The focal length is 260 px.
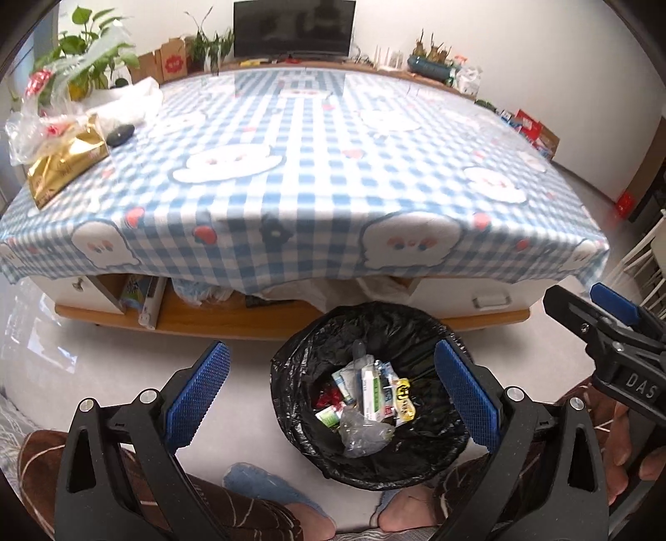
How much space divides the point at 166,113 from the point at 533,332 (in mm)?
1180

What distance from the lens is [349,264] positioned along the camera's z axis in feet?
0.853

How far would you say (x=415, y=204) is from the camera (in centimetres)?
22.1

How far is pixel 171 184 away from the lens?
0.212 metres

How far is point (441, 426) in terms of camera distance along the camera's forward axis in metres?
0.320

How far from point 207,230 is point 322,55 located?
5.433 feet

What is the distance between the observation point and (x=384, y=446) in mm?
359

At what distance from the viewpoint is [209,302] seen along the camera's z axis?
447 millimetres

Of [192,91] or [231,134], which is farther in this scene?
[192,91]

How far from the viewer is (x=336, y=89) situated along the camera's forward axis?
426 mm

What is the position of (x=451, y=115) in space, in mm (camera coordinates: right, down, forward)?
(263, -346, 437)

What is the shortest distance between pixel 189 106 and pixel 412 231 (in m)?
0.456

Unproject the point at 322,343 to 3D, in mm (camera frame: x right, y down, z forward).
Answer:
(-12, 103, 364)

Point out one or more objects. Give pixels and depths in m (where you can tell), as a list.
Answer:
- blue checked cloth (316, 187): 0.219 m
- gold bag (62, 166)
- clear plastic bag (362, 433)
- white-green box (372, 393): 0.404 m
- black bag (316, 345): 0.349 m

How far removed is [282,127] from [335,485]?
0.669 m

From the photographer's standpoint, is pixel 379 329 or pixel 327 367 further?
pixel 327 367

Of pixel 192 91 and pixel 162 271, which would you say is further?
pixel 192 91

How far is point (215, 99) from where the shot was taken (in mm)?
372
